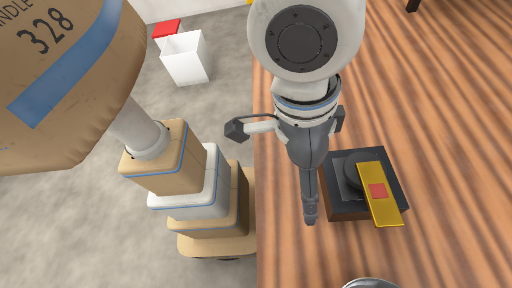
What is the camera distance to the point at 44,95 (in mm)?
280

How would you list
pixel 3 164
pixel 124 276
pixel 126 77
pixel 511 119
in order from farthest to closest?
pixel 124 276, pixel 511 119, pixel 126 77, pixel 3 164

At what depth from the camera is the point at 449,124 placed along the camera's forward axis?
0.63m

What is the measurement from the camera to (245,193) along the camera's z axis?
114.0cm

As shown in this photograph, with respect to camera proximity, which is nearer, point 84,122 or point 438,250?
point 84,122

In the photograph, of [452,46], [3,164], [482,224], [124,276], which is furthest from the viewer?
[124,276]

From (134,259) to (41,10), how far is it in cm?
150.2

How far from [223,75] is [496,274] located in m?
2.19

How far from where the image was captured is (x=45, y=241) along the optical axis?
5.001 feet

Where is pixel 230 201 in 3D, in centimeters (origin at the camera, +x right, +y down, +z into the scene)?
(-11.5, 26.0, 94.6)

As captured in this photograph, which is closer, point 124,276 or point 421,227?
point 421,227

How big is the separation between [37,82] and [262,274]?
1.797 ft

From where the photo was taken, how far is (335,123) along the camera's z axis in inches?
8.28

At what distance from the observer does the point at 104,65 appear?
0.35 meters

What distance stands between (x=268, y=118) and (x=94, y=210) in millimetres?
1639

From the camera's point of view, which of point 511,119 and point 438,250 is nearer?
point 438,250

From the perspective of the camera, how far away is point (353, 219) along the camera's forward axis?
20.45 inches

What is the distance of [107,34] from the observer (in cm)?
36.1

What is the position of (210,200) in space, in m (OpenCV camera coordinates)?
(-0.161, 0.200, 0.739)

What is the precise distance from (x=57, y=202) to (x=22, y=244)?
32.8 cm

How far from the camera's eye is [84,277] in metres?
1.34

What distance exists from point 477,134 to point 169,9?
3567 mm

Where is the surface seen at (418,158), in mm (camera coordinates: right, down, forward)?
(458, 41, 590)
